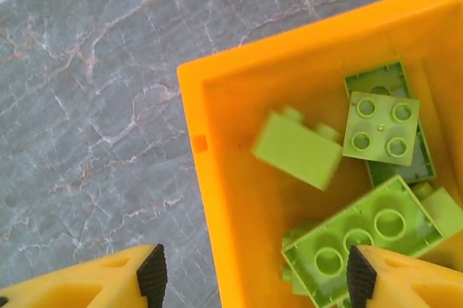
### Looking down the gripper's axis, how far ahead of the tips is the blurred lime green lego? Roughly is fine.
5 cm

### The blurred lime green lego - right of the hand or not? (Y/N)
Y

